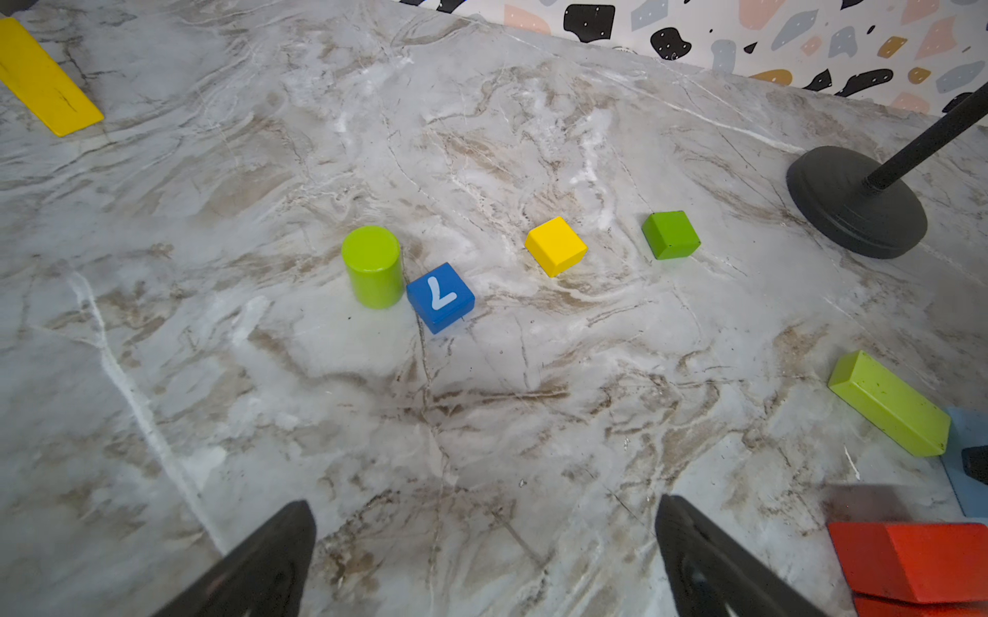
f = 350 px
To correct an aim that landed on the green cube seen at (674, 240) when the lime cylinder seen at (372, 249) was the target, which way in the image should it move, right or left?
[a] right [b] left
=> [b]
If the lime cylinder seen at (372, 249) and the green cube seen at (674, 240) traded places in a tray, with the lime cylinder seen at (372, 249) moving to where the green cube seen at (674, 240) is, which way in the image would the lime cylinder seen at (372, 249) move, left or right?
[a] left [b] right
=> [b]
